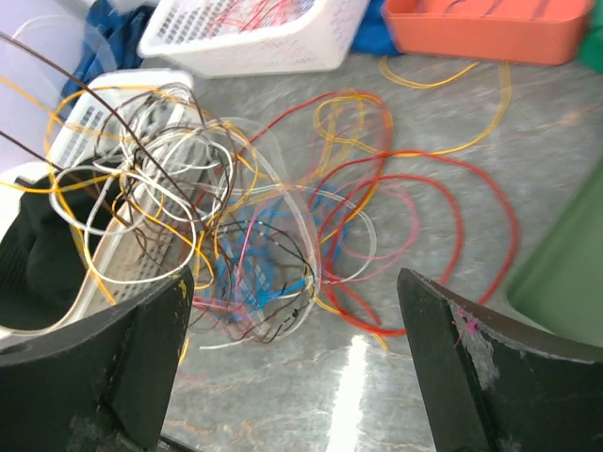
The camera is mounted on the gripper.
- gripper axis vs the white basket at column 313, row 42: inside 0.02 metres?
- no
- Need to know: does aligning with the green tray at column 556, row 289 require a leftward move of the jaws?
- no
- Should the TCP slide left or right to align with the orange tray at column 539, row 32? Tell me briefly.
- Looks like right.
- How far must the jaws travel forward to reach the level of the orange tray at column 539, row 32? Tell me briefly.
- Approx. 0.252 metres.
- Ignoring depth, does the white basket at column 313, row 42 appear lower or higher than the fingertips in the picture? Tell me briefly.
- The white basket at column 313, row 42 is higher in the picture.
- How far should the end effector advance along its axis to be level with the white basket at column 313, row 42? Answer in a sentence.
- The white basket at column 313, row 42 is 0.324 metres ahead.
